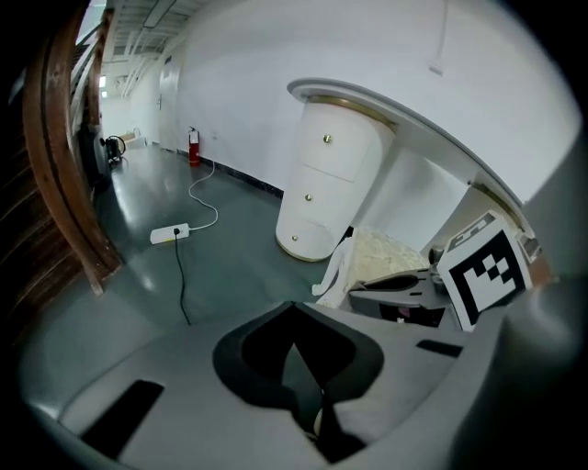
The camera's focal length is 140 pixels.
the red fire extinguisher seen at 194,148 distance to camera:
133 cm
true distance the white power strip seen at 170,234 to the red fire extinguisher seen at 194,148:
136 cm
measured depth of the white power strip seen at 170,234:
65 cm
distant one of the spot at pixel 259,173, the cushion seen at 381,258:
the spot at pixel 259,173
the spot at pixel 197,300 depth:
48 cm
